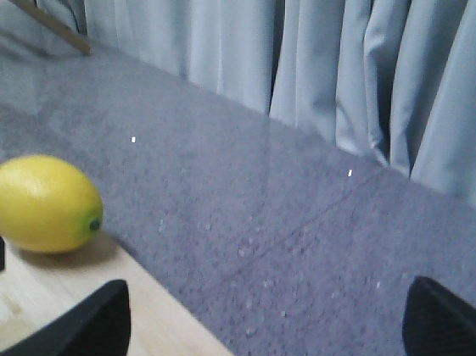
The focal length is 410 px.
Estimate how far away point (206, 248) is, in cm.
35.5
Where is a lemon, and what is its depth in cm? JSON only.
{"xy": [52, 208], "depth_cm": 26.9}
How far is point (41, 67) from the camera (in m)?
0.70
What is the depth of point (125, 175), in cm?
44.3
